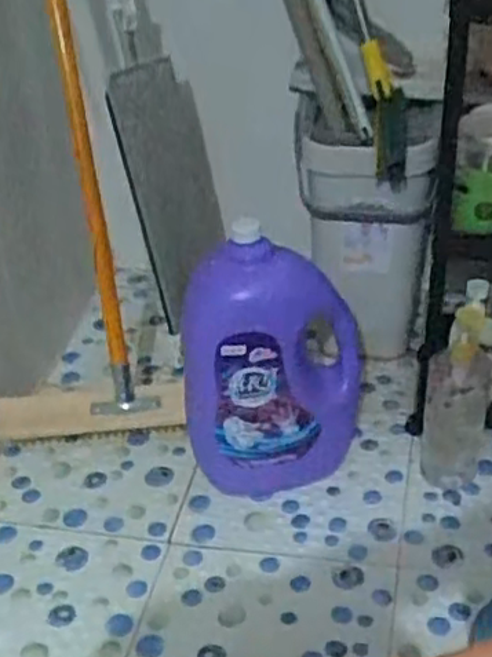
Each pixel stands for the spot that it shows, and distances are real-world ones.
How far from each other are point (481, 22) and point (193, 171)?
0.485 m

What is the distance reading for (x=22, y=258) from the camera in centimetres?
129.3

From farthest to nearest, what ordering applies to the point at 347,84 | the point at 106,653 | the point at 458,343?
the point at 347,84 > the point at 458,343 > the point at 106,653

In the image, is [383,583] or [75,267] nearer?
[383,583]

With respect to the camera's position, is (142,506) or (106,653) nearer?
(106,653)

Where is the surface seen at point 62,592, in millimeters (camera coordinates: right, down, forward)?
(-225, 323, 991)

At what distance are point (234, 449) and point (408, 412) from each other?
0.307 metres

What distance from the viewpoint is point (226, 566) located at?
1007mm

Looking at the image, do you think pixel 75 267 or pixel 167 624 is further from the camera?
pixel 75 267

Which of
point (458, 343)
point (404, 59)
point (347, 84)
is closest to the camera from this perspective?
point (458, 343)

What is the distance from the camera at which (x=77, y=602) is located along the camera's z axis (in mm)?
975

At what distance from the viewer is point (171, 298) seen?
50.71 inches

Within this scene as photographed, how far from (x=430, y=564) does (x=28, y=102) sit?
2.698 feet

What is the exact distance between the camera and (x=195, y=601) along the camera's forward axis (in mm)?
973

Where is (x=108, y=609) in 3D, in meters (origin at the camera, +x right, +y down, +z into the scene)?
(-0.166, 0.336, 0.965)

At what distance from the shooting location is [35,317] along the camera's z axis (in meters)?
1.321

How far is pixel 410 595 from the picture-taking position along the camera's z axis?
0.957 metres

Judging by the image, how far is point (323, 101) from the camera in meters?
1.209

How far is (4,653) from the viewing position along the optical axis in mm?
925

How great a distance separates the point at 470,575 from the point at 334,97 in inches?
25.69

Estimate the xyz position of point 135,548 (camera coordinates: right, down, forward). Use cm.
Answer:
(-14.3, 28.5, 105.1)

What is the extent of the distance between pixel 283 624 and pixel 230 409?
0.264m

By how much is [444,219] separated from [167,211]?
38.8 cm
